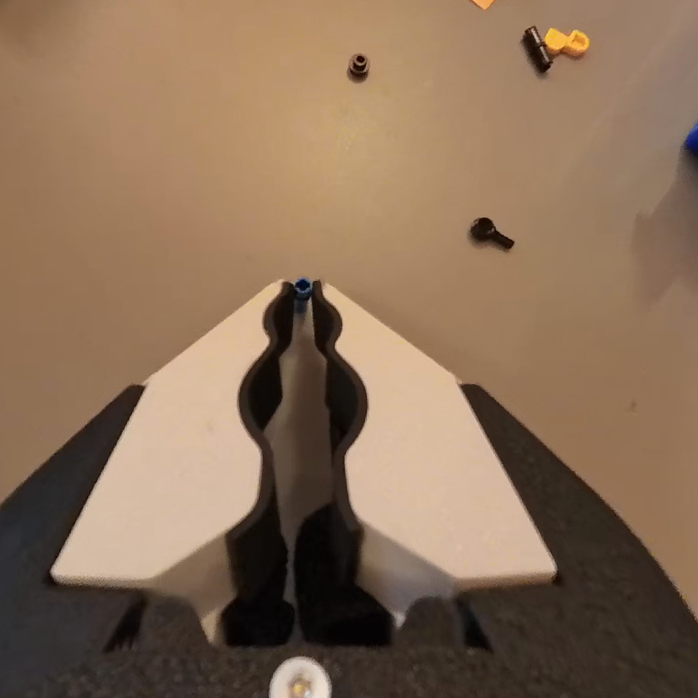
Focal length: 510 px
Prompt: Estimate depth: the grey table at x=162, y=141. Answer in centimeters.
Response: 17.1 cm.

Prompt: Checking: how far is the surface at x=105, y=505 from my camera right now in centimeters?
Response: 7.1 cm.

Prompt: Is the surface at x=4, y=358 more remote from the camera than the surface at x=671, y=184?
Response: No.

